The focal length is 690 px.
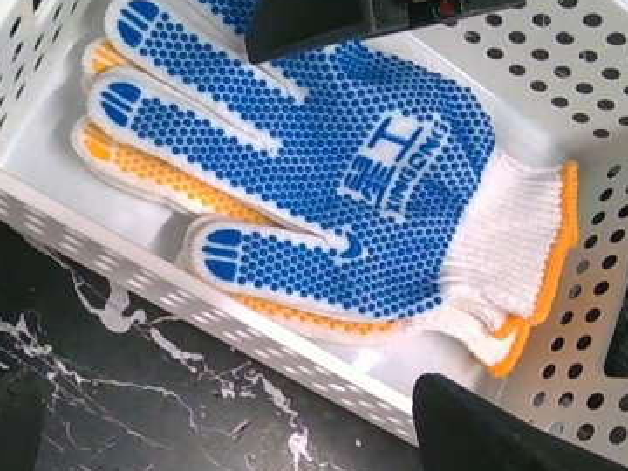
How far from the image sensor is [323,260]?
29.3cm

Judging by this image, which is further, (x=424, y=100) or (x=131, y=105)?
(x=424, y=100)

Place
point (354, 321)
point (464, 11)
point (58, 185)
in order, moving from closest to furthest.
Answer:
point (464, 11), point (58, 185), point (354, 321)

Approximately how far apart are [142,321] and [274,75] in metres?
0.120

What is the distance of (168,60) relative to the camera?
0.928 feet

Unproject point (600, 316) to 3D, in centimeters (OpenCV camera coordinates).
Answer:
(12.4, 3.6, 31.2)

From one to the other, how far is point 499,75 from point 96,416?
250mm

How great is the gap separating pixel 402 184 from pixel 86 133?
0.447ft

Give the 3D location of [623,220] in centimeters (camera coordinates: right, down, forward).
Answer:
(14.1, -0.6, 33.4)

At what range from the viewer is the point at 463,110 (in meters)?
0.326

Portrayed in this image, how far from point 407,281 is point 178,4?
0.500 feet

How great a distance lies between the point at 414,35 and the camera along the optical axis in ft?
1.149

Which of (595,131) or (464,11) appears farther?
(595,131)

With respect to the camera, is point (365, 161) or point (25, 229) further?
point (365, 161)

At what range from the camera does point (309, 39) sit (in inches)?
10.06

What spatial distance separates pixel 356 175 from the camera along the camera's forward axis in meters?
0.306

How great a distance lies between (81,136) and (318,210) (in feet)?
0.337

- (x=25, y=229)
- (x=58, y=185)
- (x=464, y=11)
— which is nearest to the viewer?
(x=464, y=11)

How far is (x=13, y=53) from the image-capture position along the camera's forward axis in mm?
226

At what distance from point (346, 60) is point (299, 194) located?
0.065 m

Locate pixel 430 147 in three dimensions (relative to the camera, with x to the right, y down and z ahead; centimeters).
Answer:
(5.0, -3.8, 31.5)

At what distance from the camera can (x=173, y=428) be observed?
0.280 meters

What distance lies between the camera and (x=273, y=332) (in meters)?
0.222
